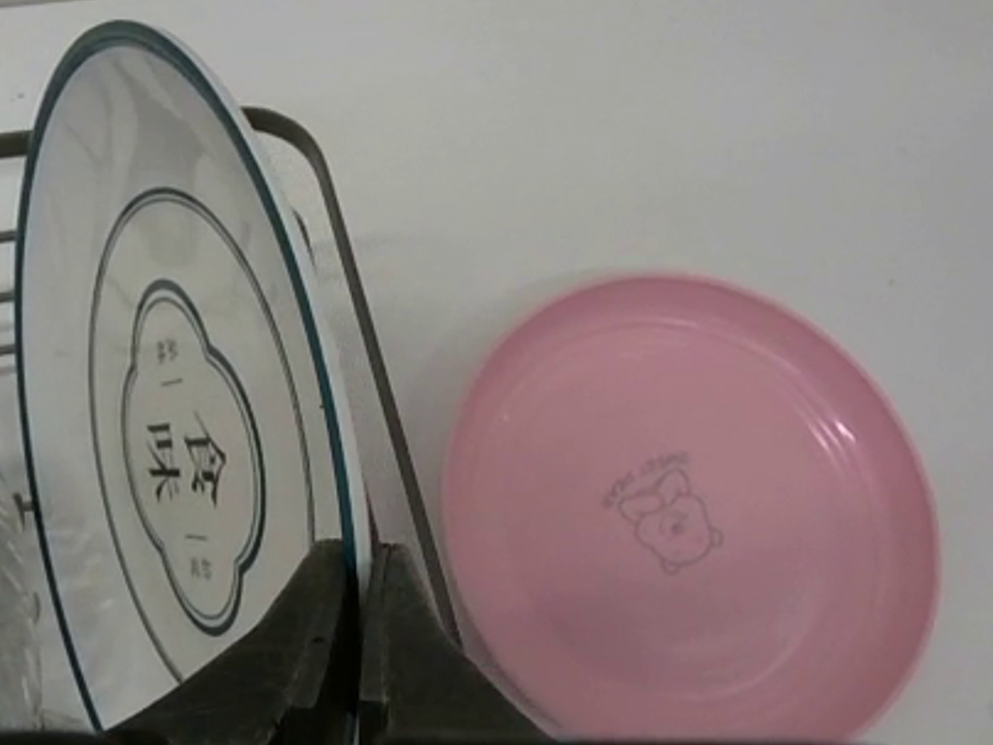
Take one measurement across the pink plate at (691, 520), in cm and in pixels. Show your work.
Actual size ≈ 19.8 cm
Opposite edges: (443, 507), (930, 507)
Size in pixels = 930 - 443 = 487 px
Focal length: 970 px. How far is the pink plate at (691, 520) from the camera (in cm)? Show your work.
Depth = focal length · actual size / size in pixels = 970 · 19.8 / 487 = 39.4 cm
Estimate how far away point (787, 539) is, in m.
0.391
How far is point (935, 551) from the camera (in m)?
0.377
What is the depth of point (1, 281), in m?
0.385
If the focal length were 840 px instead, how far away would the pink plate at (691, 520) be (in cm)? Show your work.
Depth = focal length · actual size / size in pixels = 840 · 19.8 / 487 = 34.2 cm
